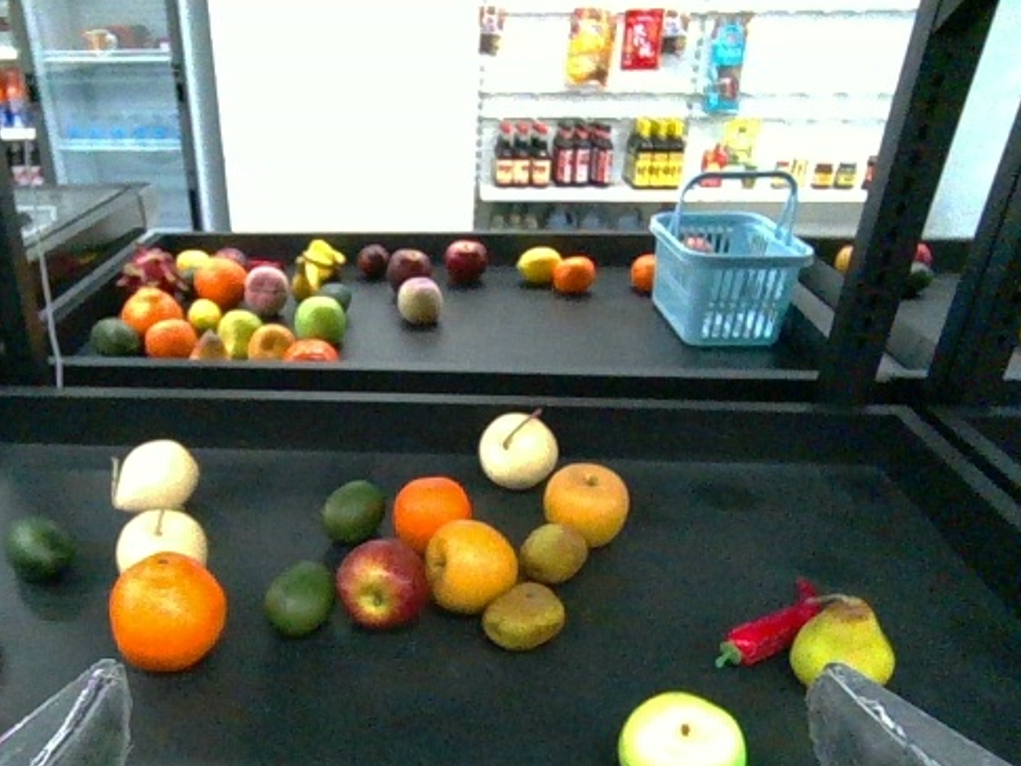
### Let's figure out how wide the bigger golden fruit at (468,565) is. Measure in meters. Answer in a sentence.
In reality, the bigger golden fruit at (468,565) is 0.086 m wide.

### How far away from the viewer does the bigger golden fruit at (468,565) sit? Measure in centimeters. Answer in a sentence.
The bigger golden fruit at (468,565) has a depth from the camera of 74.7 cm.

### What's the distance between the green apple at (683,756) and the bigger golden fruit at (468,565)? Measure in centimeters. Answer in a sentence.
The bigger golden fruit at (468,565) lies at a distance from the green apple at (683,756) of about 25.4 cm.

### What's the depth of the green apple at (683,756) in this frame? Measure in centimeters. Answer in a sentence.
In camera coordinates, the green apple at (683,756) has a depth of 56.1 cm.

